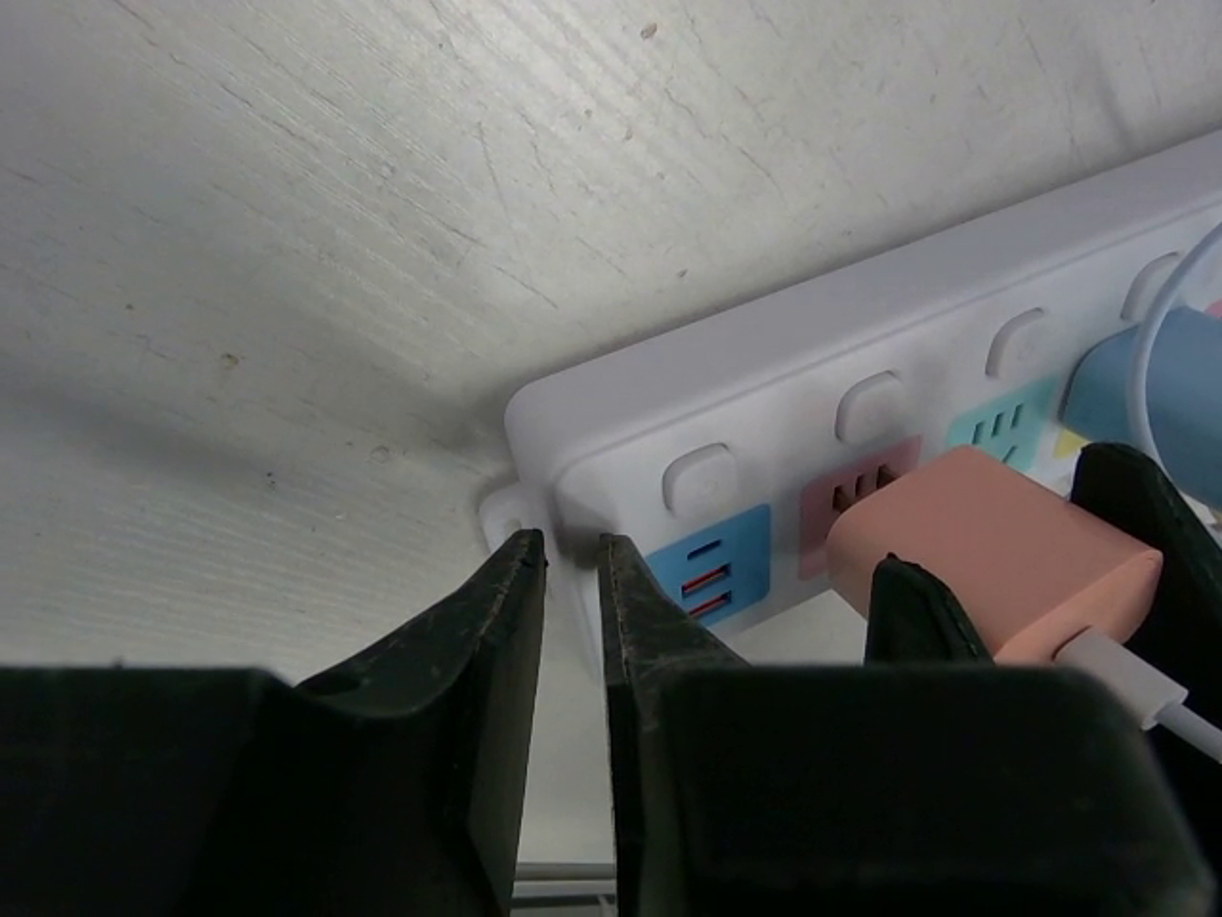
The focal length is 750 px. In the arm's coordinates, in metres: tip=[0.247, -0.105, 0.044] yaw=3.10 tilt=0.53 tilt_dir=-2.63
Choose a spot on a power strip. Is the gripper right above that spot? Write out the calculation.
Power strip: pixel (715, 440)
Spot straight below the gripper: (569, 549)
Error right in the image ≈ 0.030 m
Error up in the image ≈ 0.019 m
Image right, in the arm's axes = (cos(yaw), sin(yaw)) = (cos(3.10), sin(3.10)) = (-0.999, 0.042)
Image up, in the arm's axes = (-sin(yaw), cos(yaw)) = (-0.042, -0.999)
Move = error right × image right + error up × image up = 0.030 × (-0.999, 0.042) + 0.019 × (-0.042, -0.999) = (-0.031, -0.018) m
New position = tip + move = (0.247, -0.105) + (-0.031, -0.018) = (0.216, -0.123) m
Length of the move = √((-0.031)² + (-0.018)²) = 0.036 m
Lined up (within 0.02 m)? 0.036 ≥ 0.02, so no
